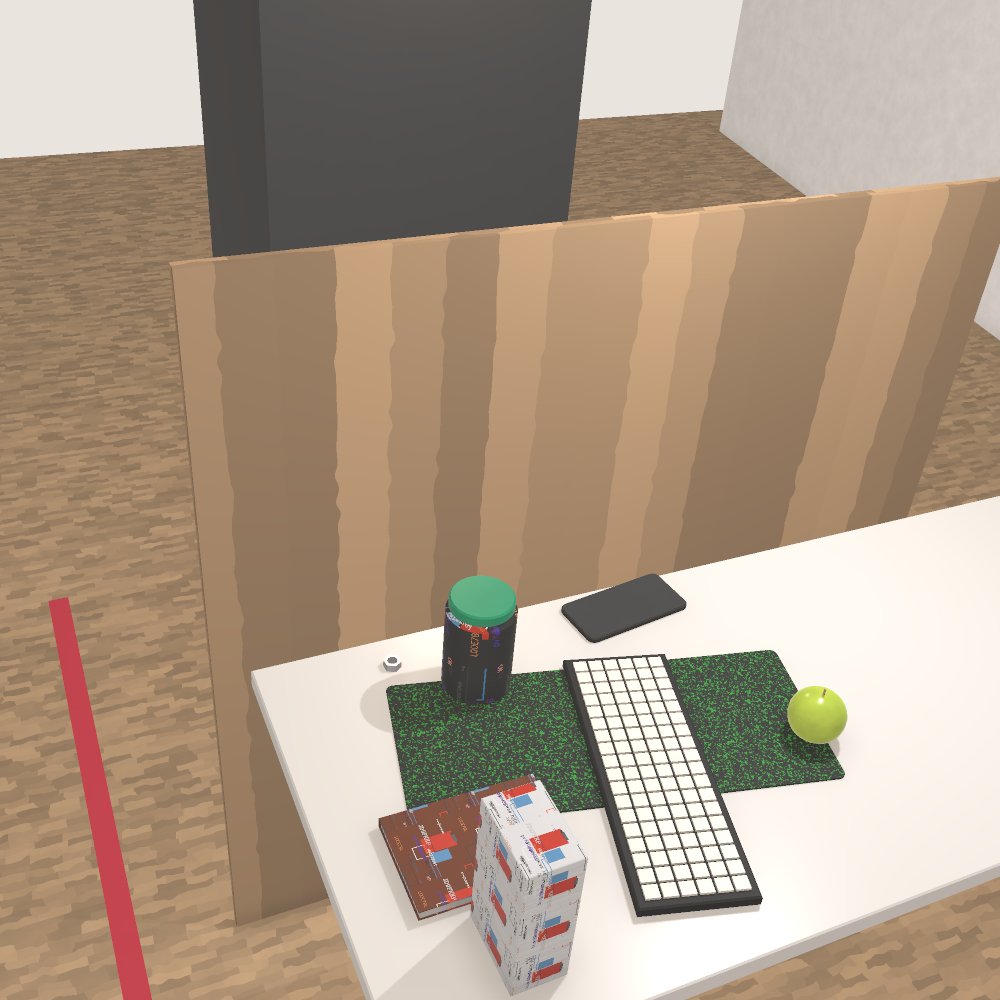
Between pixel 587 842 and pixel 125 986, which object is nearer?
pixel 125 986

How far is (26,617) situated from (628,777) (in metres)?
1.836

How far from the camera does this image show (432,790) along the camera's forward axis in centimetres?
126.5

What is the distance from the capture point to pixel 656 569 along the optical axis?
1965 mm

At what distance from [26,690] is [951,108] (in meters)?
3.718

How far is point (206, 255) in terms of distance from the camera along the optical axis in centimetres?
429.8

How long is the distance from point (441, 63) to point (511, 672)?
1.311 m

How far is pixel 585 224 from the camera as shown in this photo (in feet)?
5.004

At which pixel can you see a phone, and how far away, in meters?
(623,607), 1.529 meters

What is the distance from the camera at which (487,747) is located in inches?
52.02

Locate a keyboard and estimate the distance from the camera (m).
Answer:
(658, 788), 1.271 m

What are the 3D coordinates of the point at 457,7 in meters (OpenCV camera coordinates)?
(-0.078, -0.906, 2.143)

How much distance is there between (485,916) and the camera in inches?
43.28

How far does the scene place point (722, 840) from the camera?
4.002 feet

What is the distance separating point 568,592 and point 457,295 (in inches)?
23.79

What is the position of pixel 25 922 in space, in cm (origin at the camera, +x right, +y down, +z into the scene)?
(-82.5, 73.5, 202.6)

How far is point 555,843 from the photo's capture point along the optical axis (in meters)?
1.009

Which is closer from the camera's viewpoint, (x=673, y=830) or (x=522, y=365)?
(x=673, y=830)

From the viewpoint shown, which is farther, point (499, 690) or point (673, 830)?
point (499, 690)
